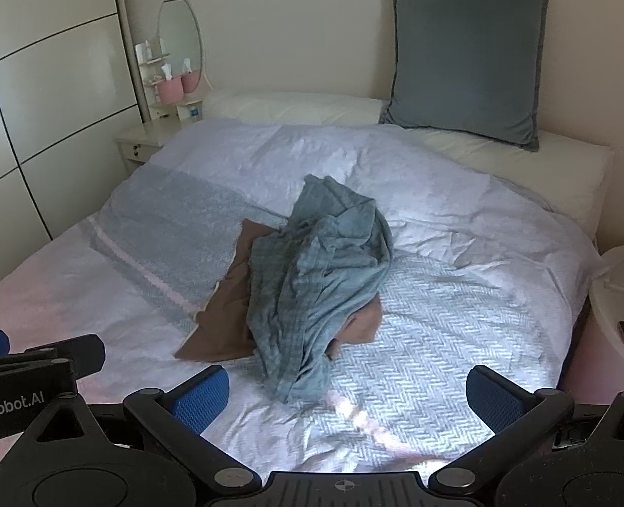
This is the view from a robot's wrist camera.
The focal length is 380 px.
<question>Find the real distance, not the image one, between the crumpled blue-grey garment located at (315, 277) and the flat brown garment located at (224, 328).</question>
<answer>approx 23.8 centimetres</answer>
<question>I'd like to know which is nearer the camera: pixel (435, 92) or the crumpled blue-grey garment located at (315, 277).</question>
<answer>That would be the crumpled blue-grey garment located at (315, 277).</answer>
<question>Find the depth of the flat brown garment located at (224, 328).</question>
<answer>Maybe 69.5 centimetres.</answer>
